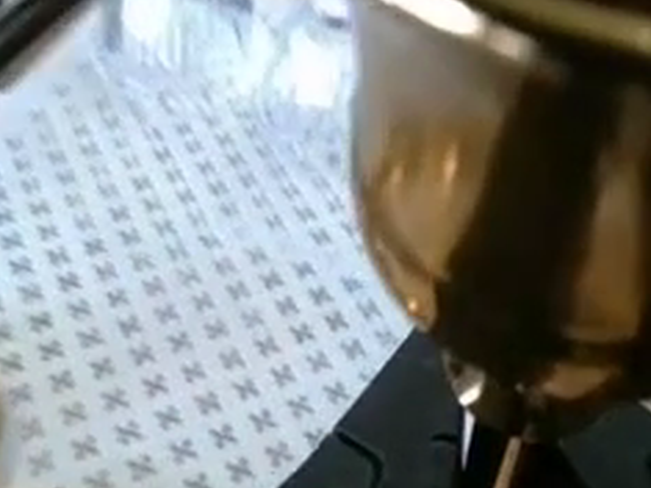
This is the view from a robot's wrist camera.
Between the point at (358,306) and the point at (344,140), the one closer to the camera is the point at (358,306).
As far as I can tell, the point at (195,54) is 349 mm from the camera.
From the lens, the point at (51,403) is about 255 mm away.
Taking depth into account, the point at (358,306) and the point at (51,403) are 95 mm apart.
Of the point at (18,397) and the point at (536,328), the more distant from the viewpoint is the point at (18,397).
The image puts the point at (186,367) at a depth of 266 mm.
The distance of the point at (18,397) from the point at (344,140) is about 152 mm.
